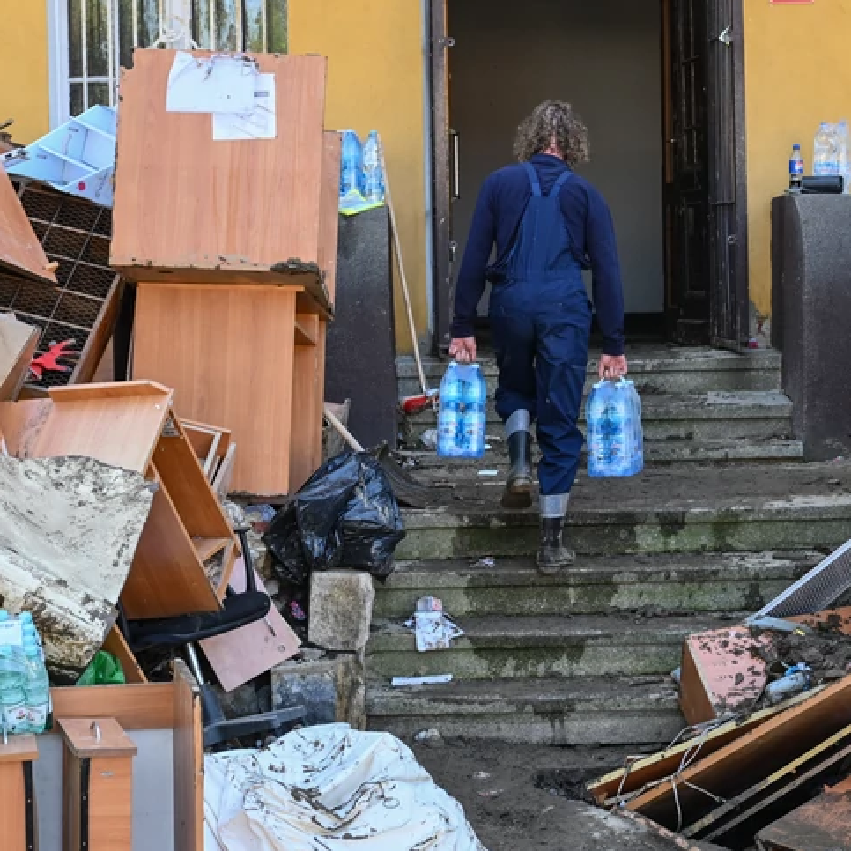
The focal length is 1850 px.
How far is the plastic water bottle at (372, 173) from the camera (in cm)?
907.8
